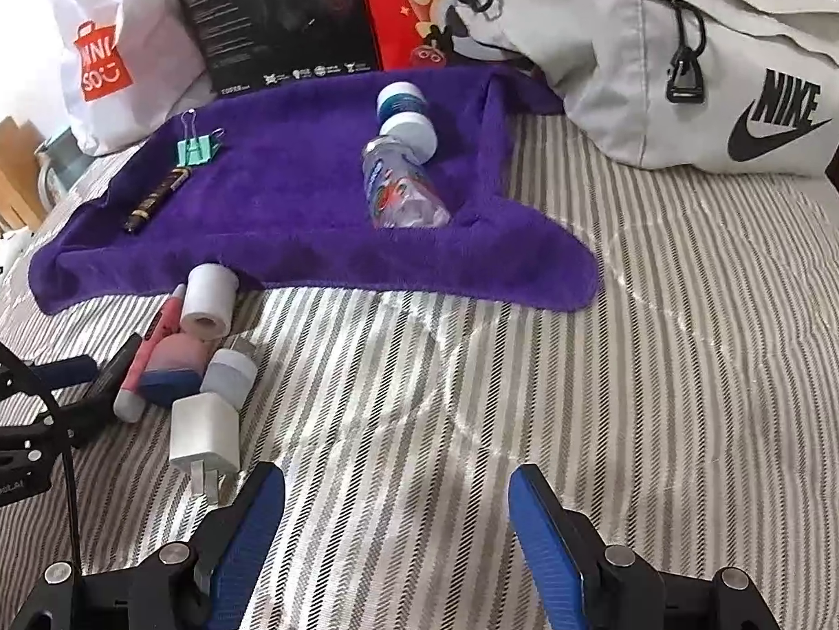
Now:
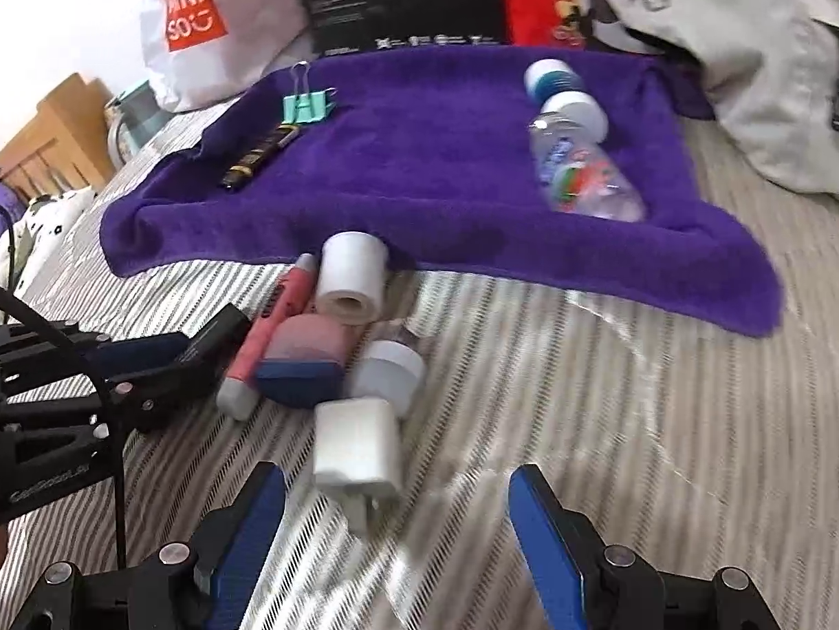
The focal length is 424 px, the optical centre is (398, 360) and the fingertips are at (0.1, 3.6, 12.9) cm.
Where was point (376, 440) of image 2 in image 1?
[209, 425]
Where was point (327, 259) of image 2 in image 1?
[188, 288]
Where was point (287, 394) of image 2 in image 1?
[165, 398]
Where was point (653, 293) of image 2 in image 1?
[454, 285]
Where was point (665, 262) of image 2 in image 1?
[457, 257]
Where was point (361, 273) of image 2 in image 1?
[211, 297]
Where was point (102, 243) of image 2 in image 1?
[31, 287]
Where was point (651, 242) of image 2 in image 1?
[440, 241]
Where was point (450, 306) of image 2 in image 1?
[284, 317]
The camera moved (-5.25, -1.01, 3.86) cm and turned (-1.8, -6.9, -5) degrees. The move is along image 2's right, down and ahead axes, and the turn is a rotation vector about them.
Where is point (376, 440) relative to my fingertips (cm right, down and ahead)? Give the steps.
Match in image 1: (209, 425)
Lens distortion: too large to triangulate
Depth ≈ 12.9 cm
Right of the camera = (x - centre x) × depth / focal length = (376 - 398) × 12.9 / 424 = -0.7 cm
Down from the camera = (y - centre y) × depth / focal length = (440 - 360) × 12.9 / 424 = 2.4 cm
From the fingertips = (right, down, depth) - fingertips = (-0.7, 2.4, 12.9) - (0.1, 3.6, 12.9) = (-0.8, -1.2, 0.0) cm
Between the fingers? maybe
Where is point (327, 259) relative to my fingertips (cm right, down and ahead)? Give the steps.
Match in image 1: (188, 288)
Lens distortion: too large to triangulate
Depth ≈ 17.8 cm
Right of the camera ≈ -3.1 cm
Down from the camera ≈ -4.4 cm
From the fingertips = (right, down, depth) - fingertips = (-3.1, -4.4, 17.8) - (0.1, 3.6, 12.9) = (-3.2, -8.0, 4.9) cm
Between the fingers? no
